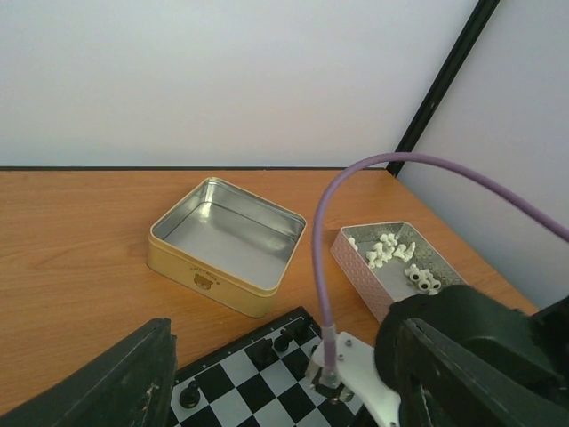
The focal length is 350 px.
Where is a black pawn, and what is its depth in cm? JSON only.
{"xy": [190, 396], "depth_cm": 32.7}
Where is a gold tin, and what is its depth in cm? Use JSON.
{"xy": [226, 242], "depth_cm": 54.9}
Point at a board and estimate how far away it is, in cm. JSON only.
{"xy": [244, 393], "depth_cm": 35.7}
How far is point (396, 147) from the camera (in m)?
0.980
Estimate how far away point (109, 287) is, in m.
0.426
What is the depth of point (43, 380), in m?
0.328
